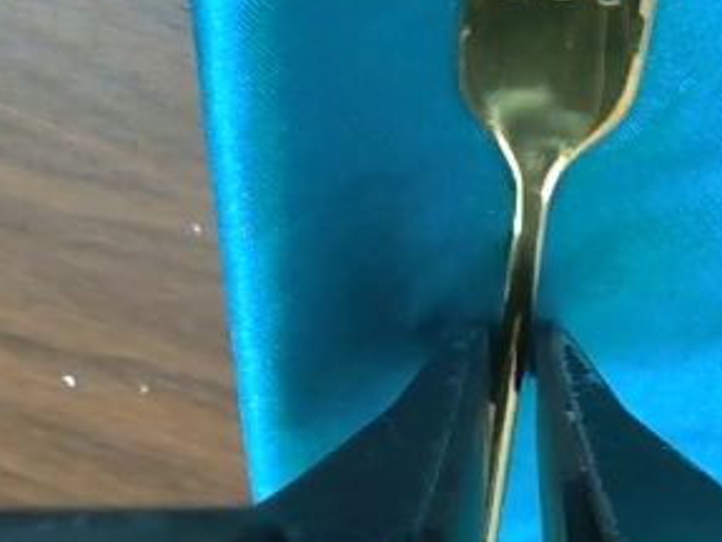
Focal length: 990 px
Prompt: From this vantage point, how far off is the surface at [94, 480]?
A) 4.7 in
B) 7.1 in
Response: B

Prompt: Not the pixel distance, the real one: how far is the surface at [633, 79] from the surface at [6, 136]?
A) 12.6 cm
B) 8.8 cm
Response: B

